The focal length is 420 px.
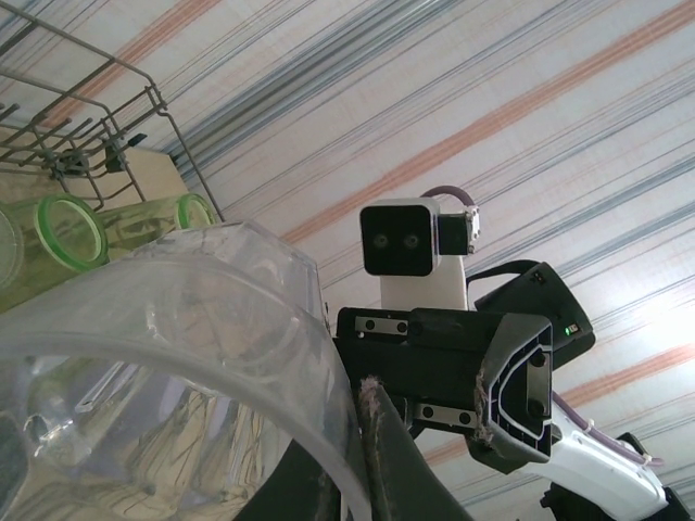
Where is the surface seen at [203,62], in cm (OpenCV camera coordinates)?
(-20.9, -29.3, 63.0)

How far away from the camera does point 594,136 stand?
738mm

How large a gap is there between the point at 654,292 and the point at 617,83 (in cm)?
37.5

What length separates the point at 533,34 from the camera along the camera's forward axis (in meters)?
0.732

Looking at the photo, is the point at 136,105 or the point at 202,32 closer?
the point at 202,32

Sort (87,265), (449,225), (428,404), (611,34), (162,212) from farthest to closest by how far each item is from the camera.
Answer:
(611,34), (162,212), (87,265), (449,225), (428,404)

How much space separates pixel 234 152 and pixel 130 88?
0.266 m

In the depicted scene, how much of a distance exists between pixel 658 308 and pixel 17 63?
39.98 inches

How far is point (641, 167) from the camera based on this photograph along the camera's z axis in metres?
0.732

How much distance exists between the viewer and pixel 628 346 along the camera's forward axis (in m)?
0.772

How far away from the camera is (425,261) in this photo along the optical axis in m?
0.234

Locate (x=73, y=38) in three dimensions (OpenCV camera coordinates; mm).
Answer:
(-280, -228, 435)

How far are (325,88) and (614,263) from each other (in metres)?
0.621

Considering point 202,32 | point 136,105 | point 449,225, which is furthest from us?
point 136,105

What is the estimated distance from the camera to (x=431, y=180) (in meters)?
0.793

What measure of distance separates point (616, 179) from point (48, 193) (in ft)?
2.839

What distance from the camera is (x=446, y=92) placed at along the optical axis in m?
0.769

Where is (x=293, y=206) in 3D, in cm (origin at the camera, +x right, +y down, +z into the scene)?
(-9.8, -10.1, 84.2)

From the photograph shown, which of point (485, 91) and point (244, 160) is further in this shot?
point (244, 160)

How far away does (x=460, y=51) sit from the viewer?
0.755m

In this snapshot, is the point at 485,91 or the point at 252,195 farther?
the point at 252,195

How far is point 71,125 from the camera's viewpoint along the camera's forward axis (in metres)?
0.587

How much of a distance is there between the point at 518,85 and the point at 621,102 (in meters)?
0.176
